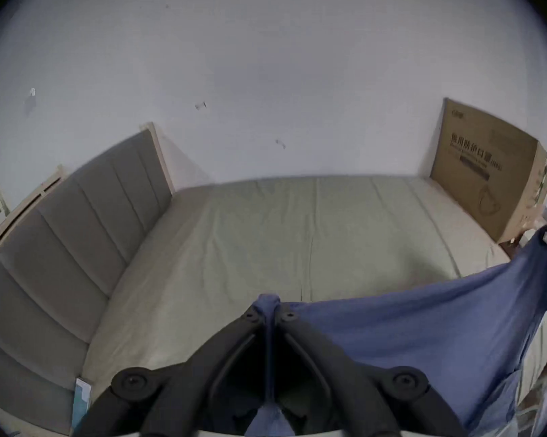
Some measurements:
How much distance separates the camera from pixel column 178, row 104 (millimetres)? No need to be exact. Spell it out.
six hundred ninety millimetres

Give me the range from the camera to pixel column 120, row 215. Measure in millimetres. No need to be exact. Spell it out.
five hundred fourteen millimetres

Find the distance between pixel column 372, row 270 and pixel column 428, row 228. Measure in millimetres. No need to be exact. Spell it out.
three hundred thirty-five millimetres

